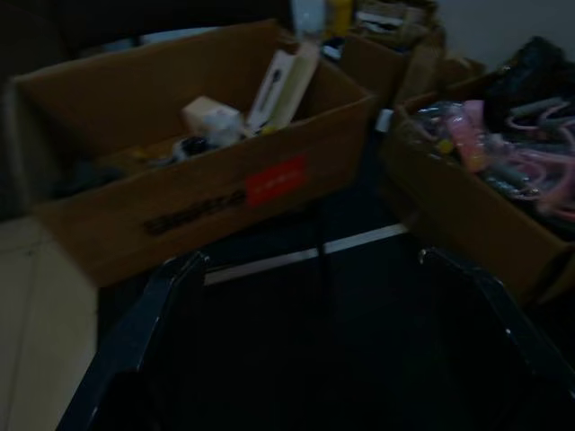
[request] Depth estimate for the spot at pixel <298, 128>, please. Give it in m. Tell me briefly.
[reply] 0.469 m from the camera.
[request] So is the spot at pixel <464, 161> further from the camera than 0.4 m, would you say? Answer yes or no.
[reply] yes
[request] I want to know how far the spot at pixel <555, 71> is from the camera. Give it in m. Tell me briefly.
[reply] The camera is 0.857 m from the spot at pixel <555, 71>.
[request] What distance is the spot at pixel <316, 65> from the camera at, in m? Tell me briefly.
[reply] Somewhere near 0.598 m.
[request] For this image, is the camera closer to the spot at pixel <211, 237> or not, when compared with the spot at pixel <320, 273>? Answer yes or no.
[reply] yes
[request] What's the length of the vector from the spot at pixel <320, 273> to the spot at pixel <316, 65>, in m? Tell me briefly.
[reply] Roughly 0.495 m in a straight line.
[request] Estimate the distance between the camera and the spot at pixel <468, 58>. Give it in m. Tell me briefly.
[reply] 1.200 m or so.
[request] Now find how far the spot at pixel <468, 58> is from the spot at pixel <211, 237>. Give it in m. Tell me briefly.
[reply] ~1.099 m
